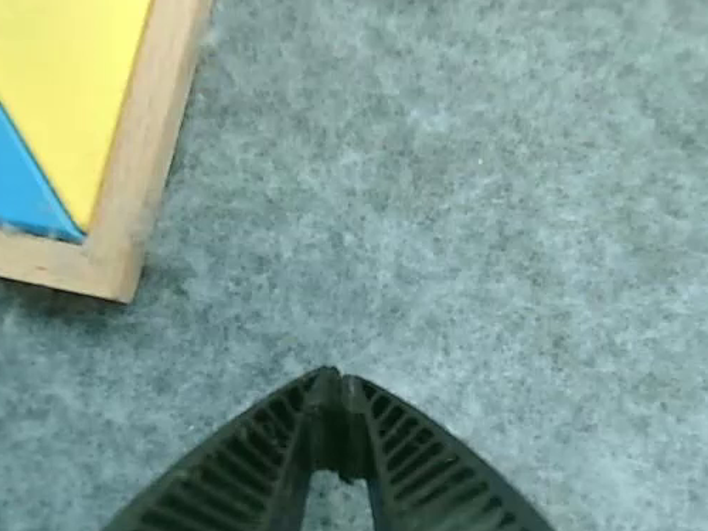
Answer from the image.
sensor-to-point (346, 434) distance ... 115 mm
sensor-to-point (367, 44) distance ... 147 mm
sensor-to-point (384, 14) distance ... 148 mm
sensor-to-point (588, 332) distance ... 137 mm
sensor-to-point (252, 408) distance ... 111 mm
sensor-to-point (290, 72) distance ... 145 mm
point (531, 186) depth from viewpoint ... 142 mm
line length point (346, 434) to point (252, 408) ... 18 mm
